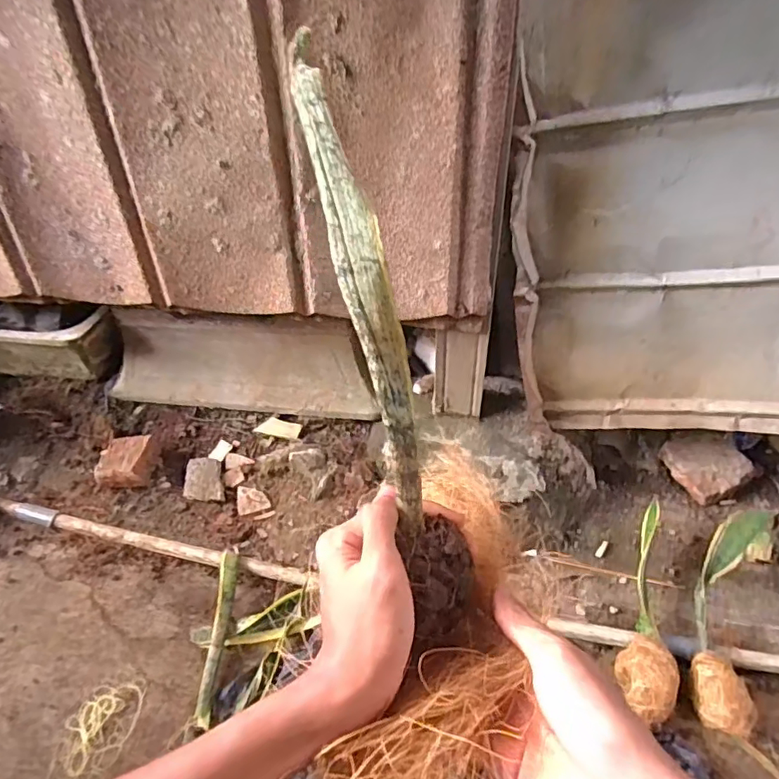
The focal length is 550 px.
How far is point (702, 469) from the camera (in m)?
0.914
